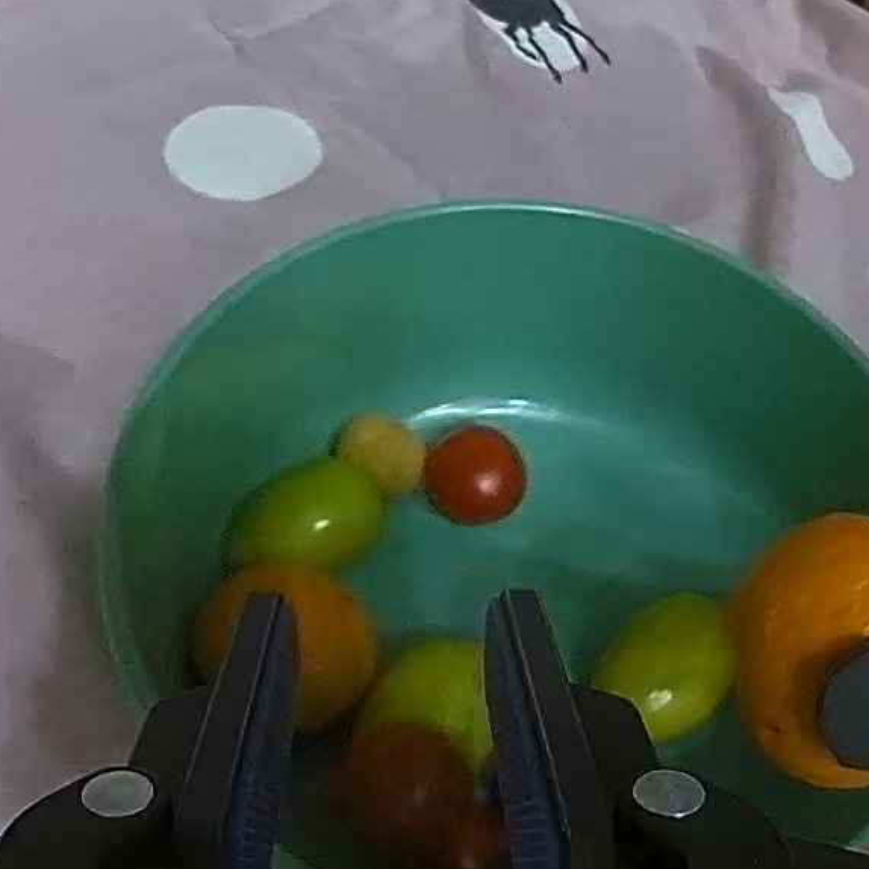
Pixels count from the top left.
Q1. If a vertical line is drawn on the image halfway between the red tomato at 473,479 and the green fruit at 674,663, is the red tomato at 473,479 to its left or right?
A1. left

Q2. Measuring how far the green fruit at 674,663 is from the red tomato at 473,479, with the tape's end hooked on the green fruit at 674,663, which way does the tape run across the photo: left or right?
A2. left

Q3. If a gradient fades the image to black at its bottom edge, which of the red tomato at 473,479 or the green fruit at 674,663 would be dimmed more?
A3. the green fruit

